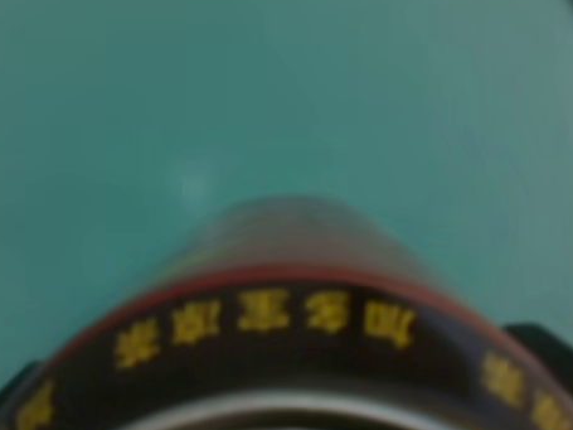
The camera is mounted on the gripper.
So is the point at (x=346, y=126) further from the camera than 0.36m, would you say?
no
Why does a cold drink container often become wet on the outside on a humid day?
Water vapour in the air cools against the cold surface and condenses into liquid droplets.
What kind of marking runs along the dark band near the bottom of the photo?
Yellow Chinese characters are printed along the dark band.
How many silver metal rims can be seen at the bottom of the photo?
One
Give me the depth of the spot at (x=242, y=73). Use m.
0.183m
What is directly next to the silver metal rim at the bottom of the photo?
A dark band with writing
